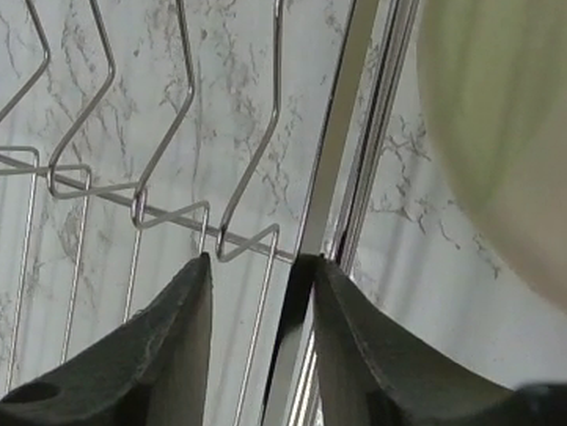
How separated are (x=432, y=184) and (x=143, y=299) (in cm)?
14.5

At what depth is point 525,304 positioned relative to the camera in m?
0.219

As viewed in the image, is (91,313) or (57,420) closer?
(57,420)

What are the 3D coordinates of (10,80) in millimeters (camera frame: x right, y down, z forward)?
(-143, -69, 314)

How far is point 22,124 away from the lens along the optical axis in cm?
31.3

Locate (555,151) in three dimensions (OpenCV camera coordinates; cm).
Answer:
(9.2, -2.1, 20.9)

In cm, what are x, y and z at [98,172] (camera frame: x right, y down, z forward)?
(-9.0, -2.0, 29.5)

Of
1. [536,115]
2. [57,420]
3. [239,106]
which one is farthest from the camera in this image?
[239,106]

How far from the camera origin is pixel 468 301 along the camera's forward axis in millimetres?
228

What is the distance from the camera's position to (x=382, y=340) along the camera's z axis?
0.094 metres

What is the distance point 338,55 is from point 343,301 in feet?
0.479

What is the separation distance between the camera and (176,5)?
0.866 feet

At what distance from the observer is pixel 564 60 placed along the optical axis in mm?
204

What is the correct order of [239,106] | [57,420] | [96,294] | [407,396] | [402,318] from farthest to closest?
[96,294] > [239,106] > [402,318] > [407,396] > [57,420]

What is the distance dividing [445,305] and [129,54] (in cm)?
17.7

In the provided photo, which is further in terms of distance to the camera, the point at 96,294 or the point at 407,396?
the point at 96,294

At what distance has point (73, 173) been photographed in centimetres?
30.3

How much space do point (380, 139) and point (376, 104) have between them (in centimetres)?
1.3

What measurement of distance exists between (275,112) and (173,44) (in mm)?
61

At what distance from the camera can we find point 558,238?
0.212 meters

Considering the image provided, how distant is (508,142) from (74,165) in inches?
7.84

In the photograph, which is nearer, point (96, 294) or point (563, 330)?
point (563, 330)

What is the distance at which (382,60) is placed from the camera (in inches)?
9.11
